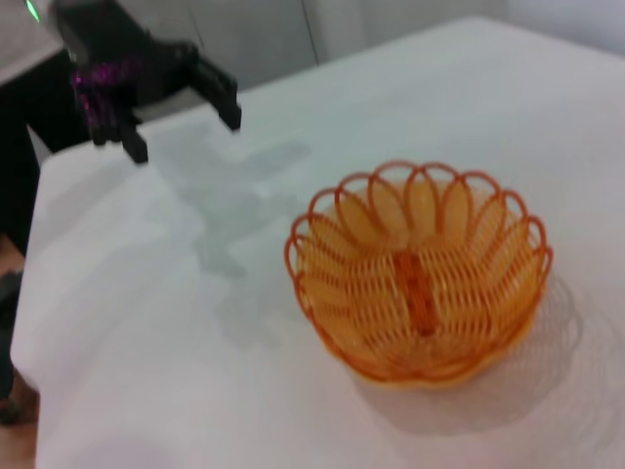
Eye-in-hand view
(1) Work out how far the spot at x=603, y=277 is from the camera's viewpoint. [centimetres]
Solution: 35.8
(2) The spot at x=328, y=78 and the basket at pixel x=421, y=271: which of them is farther from the lens?
Solution: spot at x=328, y=78
(3) how far is the spot at x=553, y=264 from the spot at x=215, y=163 in real life
[centimetres]
Solution: 35.2
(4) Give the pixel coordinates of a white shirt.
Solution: not in view
